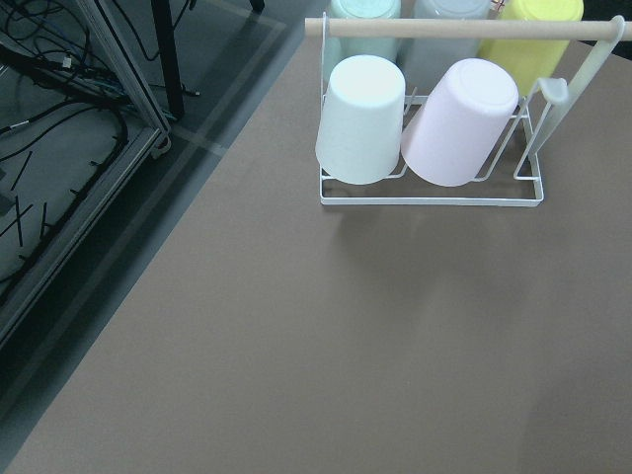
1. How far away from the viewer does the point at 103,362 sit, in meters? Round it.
0.42 meters.
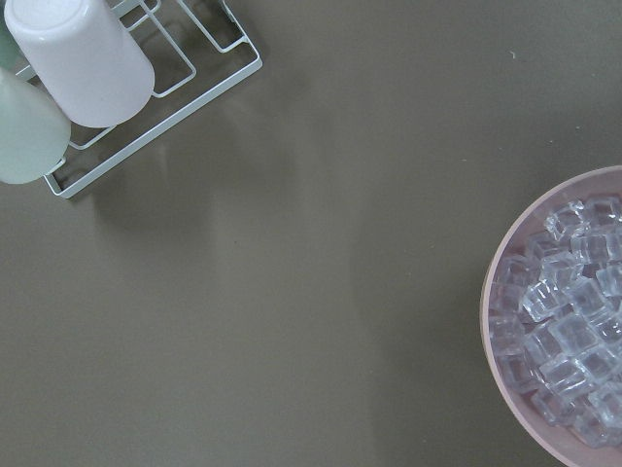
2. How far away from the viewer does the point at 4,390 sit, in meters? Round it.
0.41 meters.
